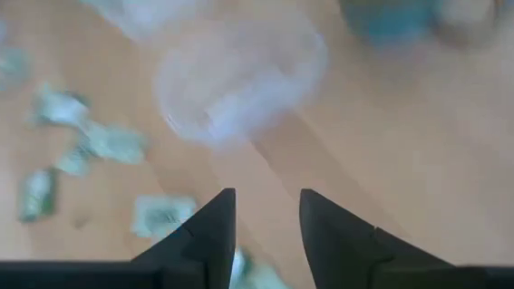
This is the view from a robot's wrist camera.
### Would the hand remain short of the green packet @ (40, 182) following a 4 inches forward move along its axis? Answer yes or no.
yes

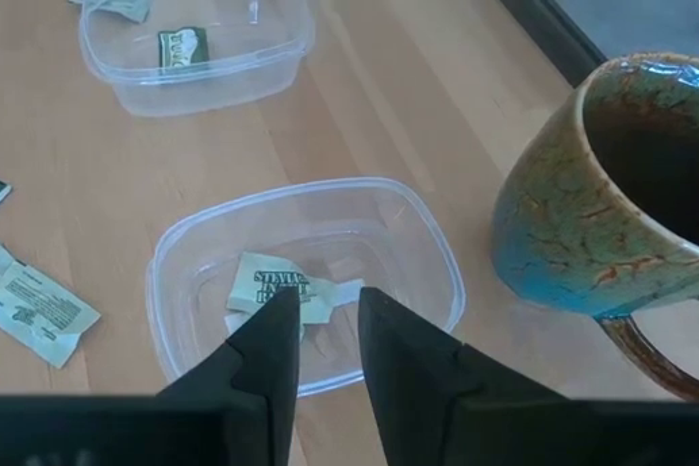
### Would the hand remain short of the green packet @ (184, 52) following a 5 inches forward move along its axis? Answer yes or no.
yes

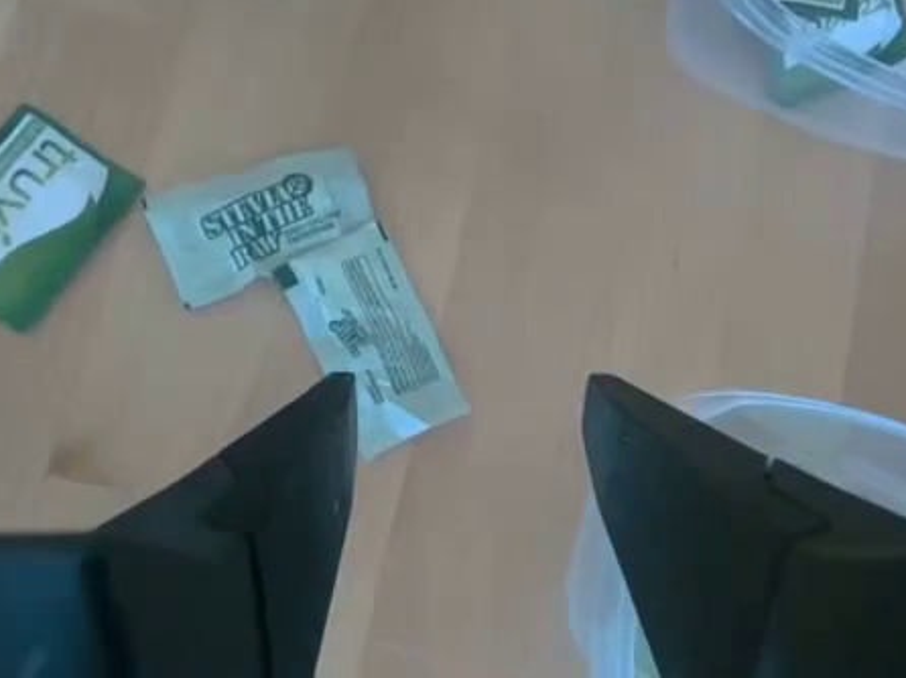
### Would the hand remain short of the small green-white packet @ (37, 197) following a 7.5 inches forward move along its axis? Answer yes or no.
no

